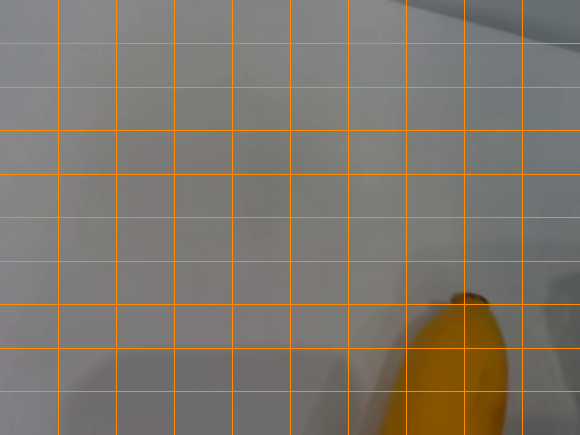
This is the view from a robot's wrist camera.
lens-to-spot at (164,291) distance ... 0.215 m
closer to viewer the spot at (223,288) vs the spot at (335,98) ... the spot at (223,288)
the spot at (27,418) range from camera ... 0.184 m
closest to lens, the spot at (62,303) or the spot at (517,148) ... the spot at (62,303)
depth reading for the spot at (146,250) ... 0.221 m
